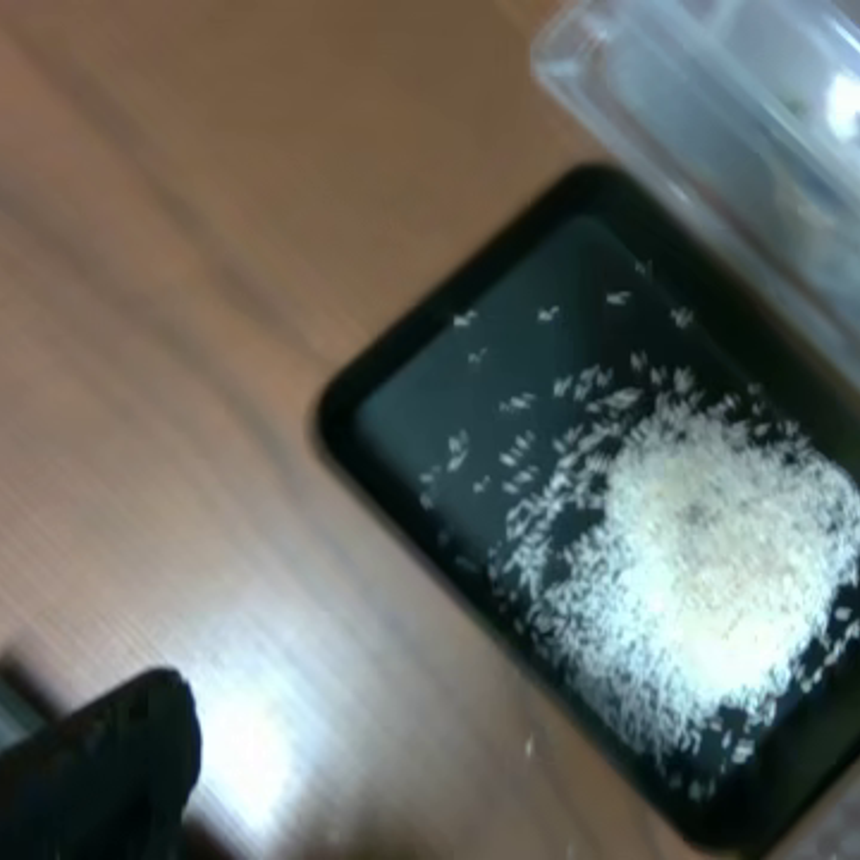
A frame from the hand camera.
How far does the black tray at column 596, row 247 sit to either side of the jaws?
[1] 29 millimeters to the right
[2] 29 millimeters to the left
1
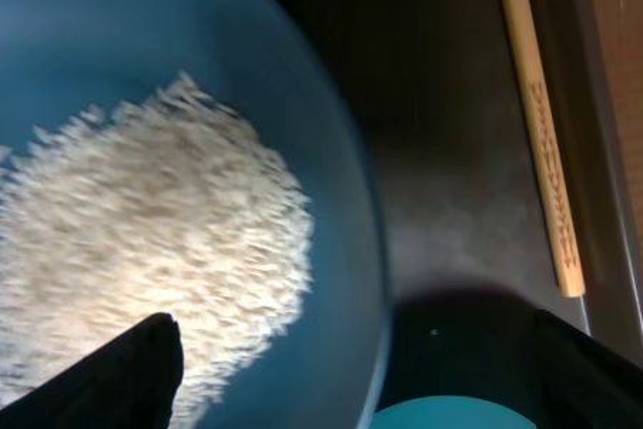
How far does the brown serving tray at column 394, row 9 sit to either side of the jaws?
17 millimeters to the right.
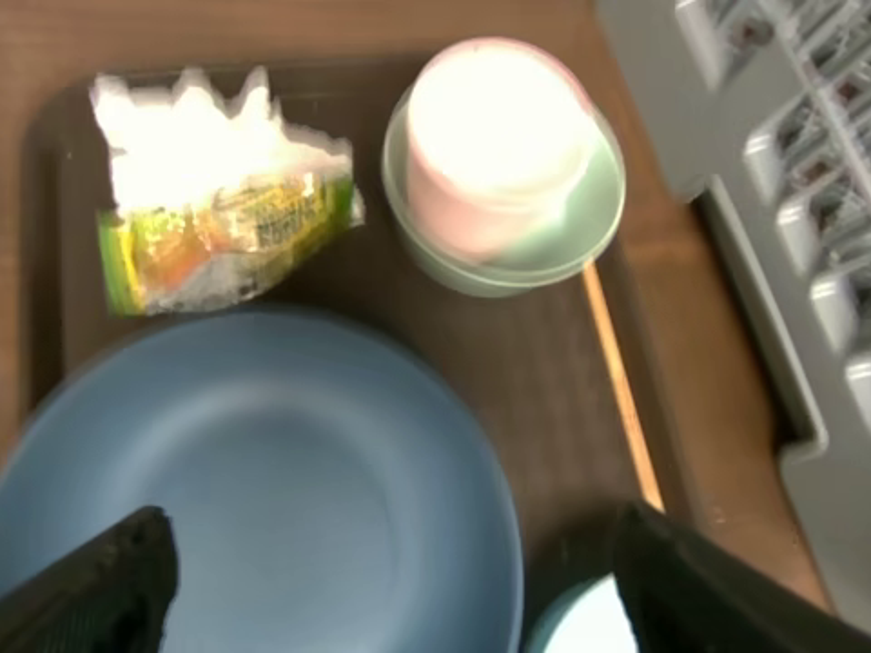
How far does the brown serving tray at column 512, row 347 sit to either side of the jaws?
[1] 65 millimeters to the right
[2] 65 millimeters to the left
1
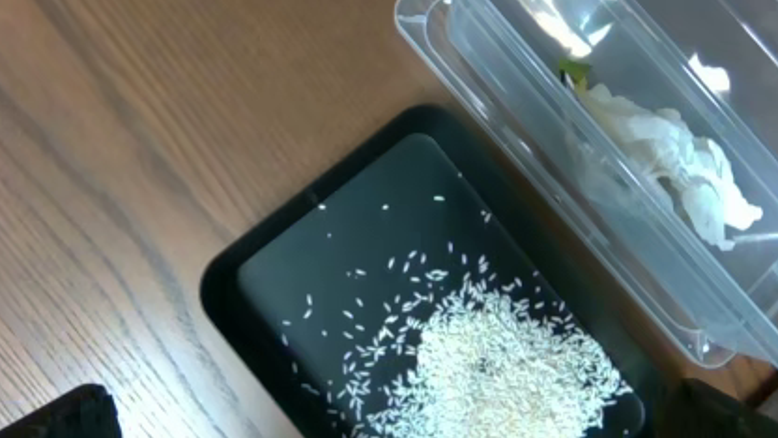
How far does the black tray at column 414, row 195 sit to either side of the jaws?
19 millimeters to the right.
